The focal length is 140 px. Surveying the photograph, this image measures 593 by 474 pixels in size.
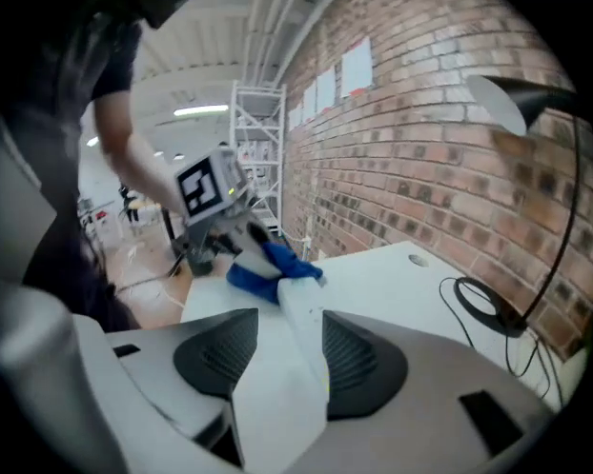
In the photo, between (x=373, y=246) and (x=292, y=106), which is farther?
(x=292, y=106)

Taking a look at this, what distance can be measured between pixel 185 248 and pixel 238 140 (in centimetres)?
229.2

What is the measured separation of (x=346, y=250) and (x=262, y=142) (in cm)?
221.1

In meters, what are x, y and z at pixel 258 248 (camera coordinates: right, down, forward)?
(-0.051, 0.016, 0.190)

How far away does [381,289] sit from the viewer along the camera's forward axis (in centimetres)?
22.9

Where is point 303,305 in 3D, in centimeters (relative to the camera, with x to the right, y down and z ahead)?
(0.9, 8.6, 17.2)

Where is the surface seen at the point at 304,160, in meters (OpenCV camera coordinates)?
(0.069, -0.634, 1.104)

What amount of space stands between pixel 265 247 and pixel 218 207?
0.088m

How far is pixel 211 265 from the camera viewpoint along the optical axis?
1.316 metres

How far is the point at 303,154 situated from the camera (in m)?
1.109

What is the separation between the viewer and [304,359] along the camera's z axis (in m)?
0.132

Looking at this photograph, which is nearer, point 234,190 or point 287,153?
point 234,190

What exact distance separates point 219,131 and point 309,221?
3.342 meters

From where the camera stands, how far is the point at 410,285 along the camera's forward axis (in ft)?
0.769

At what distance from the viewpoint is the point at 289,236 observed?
1.736 m

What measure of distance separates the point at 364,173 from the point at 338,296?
0.553 metres

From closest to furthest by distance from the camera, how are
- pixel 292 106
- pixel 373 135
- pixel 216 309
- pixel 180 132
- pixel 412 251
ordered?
pixel 216 309, pixel 412 251, pixel 373 135, pixel 292 106, pixel 180 132

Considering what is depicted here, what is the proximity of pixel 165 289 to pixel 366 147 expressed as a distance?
1797 mm

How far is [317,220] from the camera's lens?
1.014m

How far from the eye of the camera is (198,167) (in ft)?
0.400

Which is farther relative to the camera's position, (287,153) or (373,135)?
(287,153)

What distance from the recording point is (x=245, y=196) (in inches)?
7.34

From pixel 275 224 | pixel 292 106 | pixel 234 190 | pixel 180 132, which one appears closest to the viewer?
pixel 234 190
